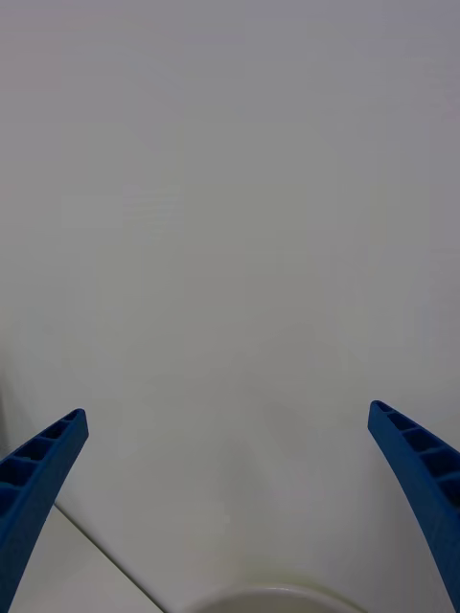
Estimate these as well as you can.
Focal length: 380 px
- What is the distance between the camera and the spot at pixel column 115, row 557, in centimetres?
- 50.9 centimetres
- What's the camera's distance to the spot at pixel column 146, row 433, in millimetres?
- 371 millimetres
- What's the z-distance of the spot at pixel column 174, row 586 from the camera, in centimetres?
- 42.2 centimetres
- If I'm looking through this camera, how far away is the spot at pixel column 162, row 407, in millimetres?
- 343 millimetres
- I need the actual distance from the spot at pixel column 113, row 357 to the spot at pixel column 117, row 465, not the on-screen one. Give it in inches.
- 5.4 inches
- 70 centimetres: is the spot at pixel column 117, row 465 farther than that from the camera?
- no
